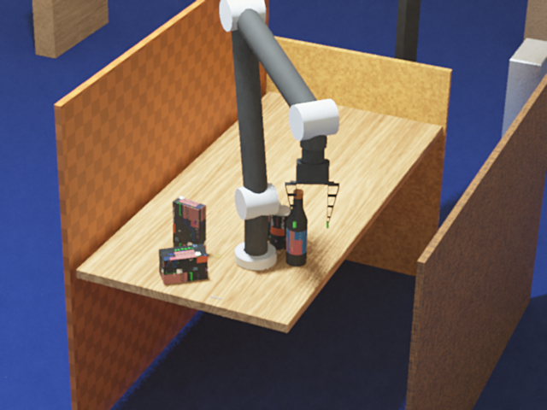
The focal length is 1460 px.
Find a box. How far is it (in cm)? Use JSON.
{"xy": [183, 264], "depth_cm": 406.6}
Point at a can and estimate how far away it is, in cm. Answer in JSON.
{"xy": [279, 227], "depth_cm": 421.8}
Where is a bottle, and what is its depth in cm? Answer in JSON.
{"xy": [297, 233], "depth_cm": 412.7}
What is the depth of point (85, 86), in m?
4.007
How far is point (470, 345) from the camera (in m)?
4.391
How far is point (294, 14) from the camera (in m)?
7.580
